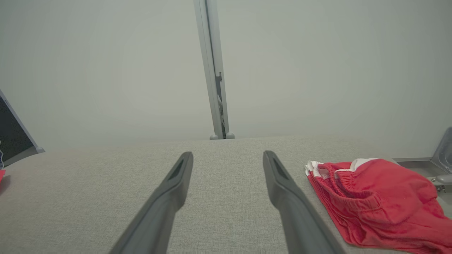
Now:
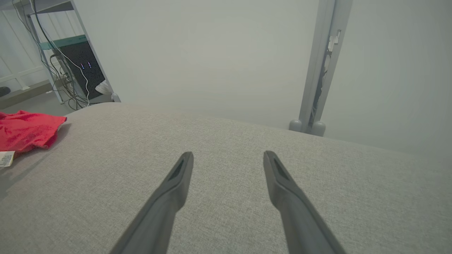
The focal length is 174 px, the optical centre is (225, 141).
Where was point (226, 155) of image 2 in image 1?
[155, 161]
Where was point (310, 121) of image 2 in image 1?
[223, 133]
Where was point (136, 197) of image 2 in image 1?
[92, 198]
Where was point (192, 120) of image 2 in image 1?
[126, 148]
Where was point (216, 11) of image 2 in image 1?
[132, 66]
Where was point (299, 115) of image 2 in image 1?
[214, 131]
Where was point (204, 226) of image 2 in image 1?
[143, 196]
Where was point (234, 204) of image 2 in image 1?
[161, 182]
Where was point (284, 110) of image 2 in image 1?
[202, 129]
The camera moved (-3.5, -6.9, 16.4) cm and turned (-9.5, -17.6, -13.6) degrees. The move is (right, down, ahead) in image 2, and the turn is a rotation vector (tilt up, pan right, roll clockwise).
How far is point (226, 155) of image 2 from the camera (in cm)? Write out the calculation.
Match in image 1: (155, 161)
Lens distortion: small
With the camera's turn undone = (155, 161) rotated by (9.5, 17.6, 13.6) degrees = (212, 122)
Shift in y = 122 − 155 = -33 px
Pixels from centre = 122 − 141 = -19 px
Depth = (focal length × move down − pixels from centre × move ahead) ÷ shift = (174 × (-6.9) − (-19) × 16.4) ÷ (-33) = (-1200.6 − (-311.6)) ÷ (-33) = -889 ÷ (-33) = 26.9 cm
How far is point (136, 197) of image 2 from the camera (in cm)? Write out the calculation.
Match in image 1: (92, 198)
Lens distortion: small
With the camera's turn undone = (92, 198) rotated by (9.5, 17.6, 13.6) degrees = (160, 140)
Shift in y = 140 − 197 = -57 px
Pixels from centre = 140 − 141 = -1 px
Depth = (focal length × move down − pixels from centre × move ahead) ÷ shift = (174 × (-6.9) − (-1) × 16.4) ÷ (-57) = (-1200.6 − (-16.4)) ÷ (-57) = -1184.2 ÷ (-57) = 20.8 cm
